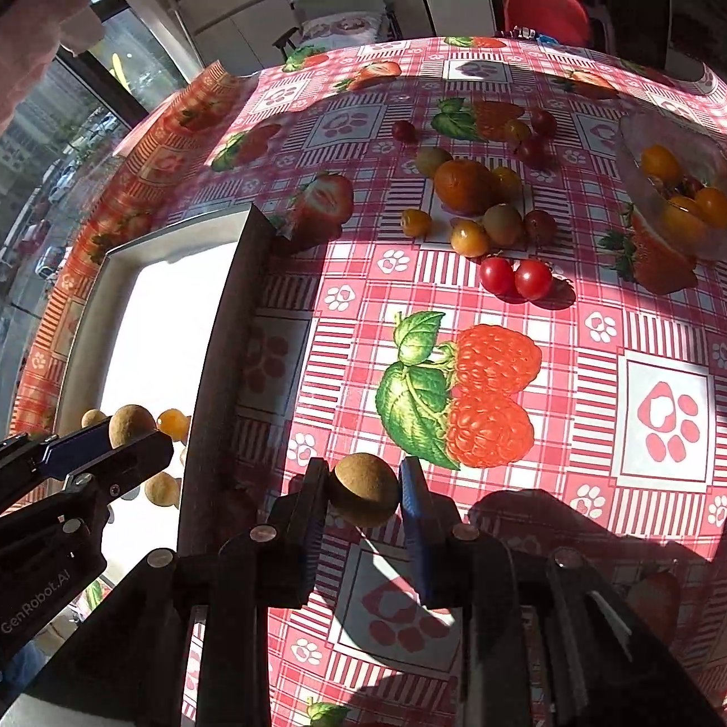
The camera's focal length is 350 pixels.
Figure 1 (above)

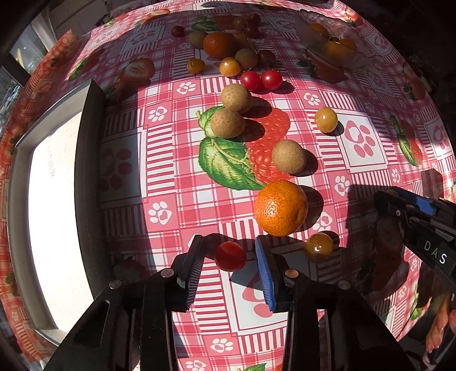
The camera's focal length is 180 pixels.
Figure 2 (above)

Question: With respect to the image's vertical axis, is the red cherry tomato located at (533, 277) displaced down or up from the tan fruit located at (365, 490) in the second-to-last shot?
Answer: Up.

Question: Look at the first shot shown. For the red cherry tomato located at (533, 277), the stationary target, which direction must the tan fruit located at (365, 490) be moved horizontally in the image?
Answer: Right.

